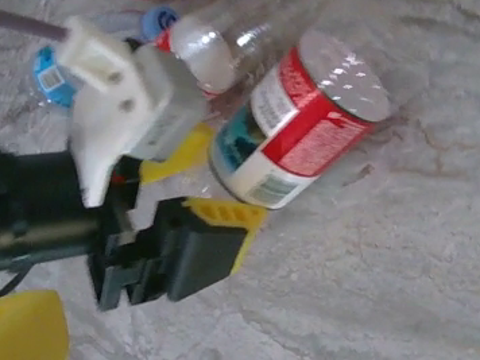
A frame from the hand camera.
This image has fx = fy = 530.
how far do the fingers have to go forward to get to the red label at pixel x=321, y=132
roughly 0.171 m
Give the lateral move that would center the gripper on the red label at pixel x=321, y=132.
right 0.021 m
